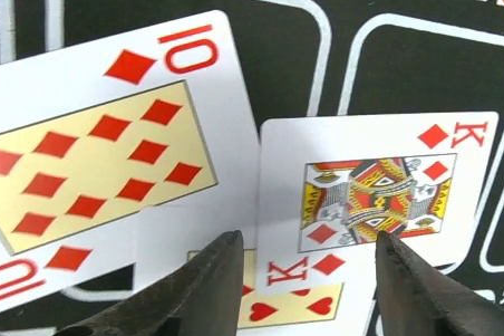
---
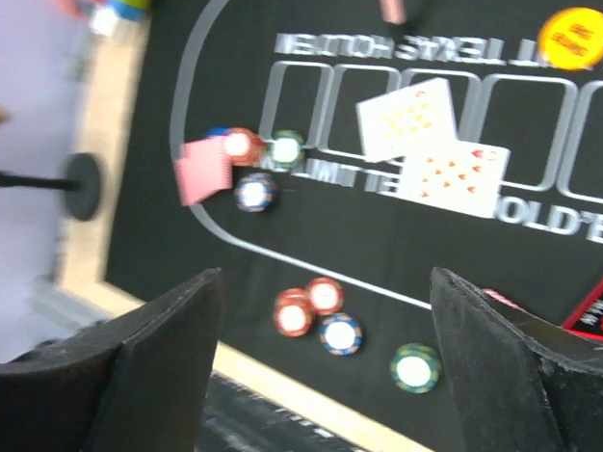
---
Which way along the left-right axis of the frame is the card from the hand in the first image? Left.
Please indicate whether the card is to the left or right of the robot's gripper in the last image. Right.
